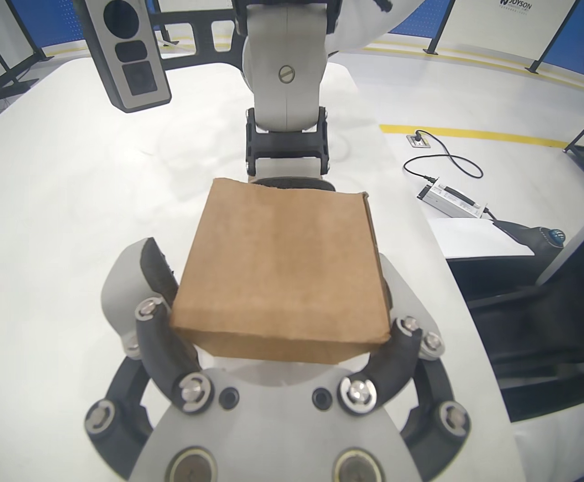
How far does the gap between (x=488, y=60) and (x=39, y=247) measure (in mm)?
4088

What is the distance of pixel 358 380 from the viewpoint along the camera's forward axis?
0.061 m

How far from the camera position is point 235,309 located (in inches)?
3.24

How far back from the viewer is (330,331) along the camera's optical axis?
0.079m

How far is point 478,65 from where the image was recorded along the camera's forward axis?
218.8 cm

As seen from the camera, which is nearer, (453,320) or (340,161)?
(453,320)

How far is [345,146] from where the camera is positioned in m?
0.281

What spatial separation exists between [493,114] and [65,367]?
2.584 meters

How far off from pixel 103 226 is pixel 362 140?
315 millimetres

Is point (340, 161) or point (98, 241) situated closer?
point (98, 241)

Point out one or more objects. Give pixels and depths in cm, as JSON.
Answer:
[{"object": "carton", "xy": [283, 264], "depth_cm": 9.3}]

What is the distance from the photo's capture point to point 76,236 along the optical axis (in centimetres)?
18.4

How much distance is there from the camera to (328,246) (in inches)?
3.89

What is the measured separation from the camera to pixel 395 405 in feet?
0.432

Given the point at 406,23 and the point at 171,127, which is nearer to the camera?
the point at 171,127

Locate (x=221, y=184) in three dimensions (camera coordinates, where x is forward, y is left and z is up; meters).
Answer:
(0.116, 0.030, 0.032)

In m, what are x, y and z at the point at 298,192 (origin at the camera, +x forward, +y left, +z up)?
(0.115, -0.010, 0.028)

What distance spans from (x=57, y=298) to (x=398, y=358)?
223 millimetres
